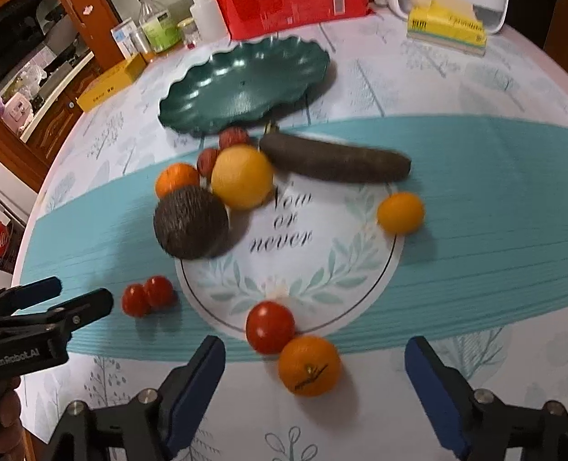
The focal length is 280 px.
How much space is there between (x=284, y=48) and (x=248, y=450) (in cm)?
49.2

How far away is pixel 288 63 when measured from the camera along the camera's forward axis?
13.91 inches

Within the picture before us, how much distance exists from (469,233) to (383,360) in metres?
0.124

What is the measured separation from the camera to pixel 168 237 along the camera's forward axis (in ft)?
0.631

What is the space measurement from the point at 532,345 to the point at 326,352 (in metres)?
0.164

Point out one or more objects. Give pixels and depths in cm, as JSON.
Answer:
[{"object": "cherry tomato", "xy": [270, 327], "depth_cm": 16.9}, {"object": "dark banana", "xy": [335, 163], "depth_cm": 21.7}, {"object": "mandarin", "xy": [310, 365], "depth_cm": 14.4}, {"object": "tablecloth", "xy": [496, 179], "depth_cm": 20.5}, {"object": "avocado", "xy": [190, 223], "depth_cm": 19.3}, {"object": "green scalloped plate", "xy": [205, 111], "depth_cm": 34.0}]

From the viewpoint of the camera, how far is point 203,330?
20.4 centimetres

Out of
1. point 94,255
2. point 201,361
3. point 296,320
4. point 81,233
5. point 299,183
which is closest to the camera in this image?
point 201,361

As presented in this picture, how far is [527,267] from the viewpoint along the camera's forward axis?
162 mm

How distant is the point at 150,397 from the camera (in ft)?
0.224

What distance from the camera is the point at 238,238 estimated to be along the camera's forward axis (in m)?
0.236

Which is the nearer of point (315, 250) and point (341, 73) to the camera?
point (315, 250)

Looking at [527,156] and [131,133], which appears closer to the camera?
[527,156]

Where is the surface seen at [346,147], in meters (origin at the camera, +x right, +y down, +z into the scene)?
(0.049, -0.069, 0.218)

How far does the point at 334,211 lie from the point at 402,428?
17.5 centimetres

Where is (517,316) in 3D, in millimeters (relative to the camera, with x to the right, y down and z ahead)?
(176, 60, 148)

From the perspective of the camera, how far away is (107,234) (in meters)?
0.288

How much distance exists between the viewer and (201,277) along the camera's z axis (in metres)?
0.227
